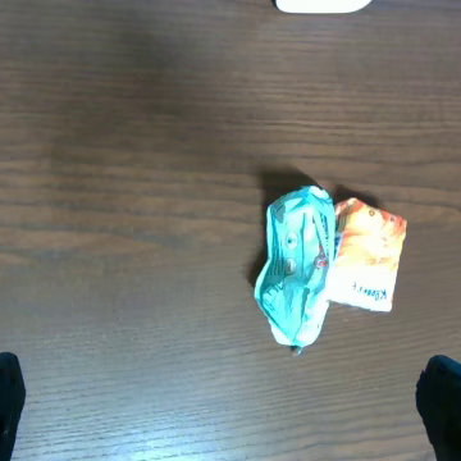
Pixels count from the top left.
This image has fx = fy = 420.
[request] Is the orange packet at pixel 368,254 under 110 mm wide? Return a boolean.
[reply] true
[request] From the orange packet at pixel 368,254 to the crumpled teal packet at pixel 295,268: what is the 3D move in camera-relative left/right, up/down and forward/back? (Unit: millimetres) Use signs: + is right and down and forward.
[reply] (-54, 9, -6)
